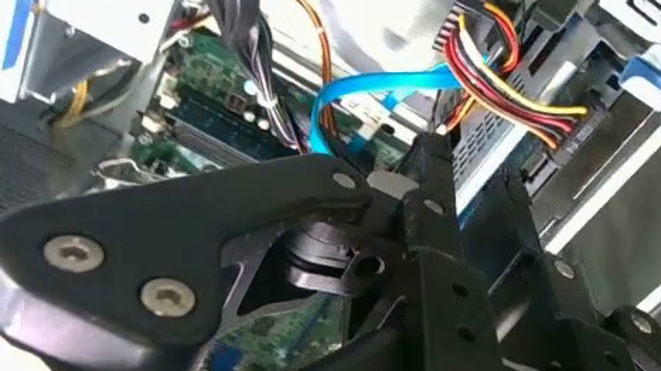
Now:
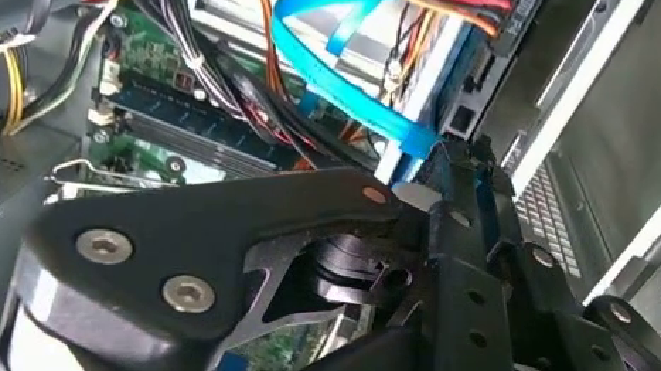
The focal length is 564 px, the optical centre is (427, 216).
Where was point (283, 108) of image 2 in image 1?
[332, 142]
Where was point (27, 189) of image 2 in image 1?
[75, 181]
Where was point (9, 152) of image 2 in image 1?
[59, 144]
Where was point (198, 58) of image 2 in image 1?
[273, 100]
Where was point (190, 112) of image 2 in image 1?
[238, 131]
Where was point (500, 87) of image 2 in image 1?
[548, 182]
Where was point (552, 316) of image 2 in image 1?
on the gripper
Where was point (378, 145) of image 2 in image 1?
hidden
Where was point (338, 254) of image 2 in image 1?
moved
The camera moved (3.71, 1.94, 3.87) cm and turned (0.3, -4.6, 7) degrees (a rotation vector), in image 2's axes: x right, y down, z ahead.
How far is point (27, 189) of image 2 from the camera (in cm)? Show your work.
Match in image 1: (75, 181)
Lens distortion: small
Without the rotation = (75, 181) rotated by (-0.3, 4.6, -7) degrees = (134, 224)
Shift in x = 134 − 27 = 107 px
Pixels from centre = 134 − 427 = -293 px
Depth = (focal length × move right − pixels from centre × move ahead) / shift = (564 × 3.71 − (-293) × 3.87) / 107 = (2092.44 − (-1133.91)) / 107 = 3226.35 / 107 = 30.2 cm
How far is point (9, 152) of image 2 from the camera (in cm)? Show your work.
Match in image 1: (59, 144)
Lens distortion: too large to triangulate
Depth ≈ 30.2 cm
